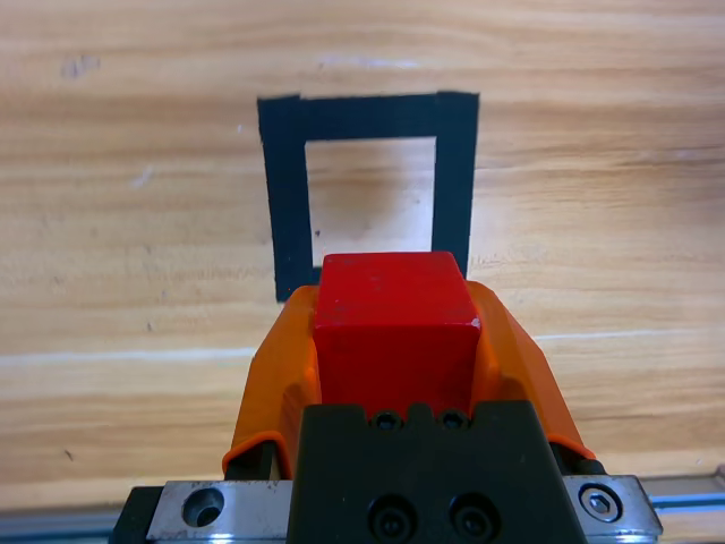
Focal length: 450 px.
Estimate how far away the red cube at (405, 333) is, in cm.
11.2
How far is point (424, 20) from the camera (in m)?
0.194
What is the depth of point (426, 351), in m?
0.112
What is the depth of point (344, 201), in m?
0.222
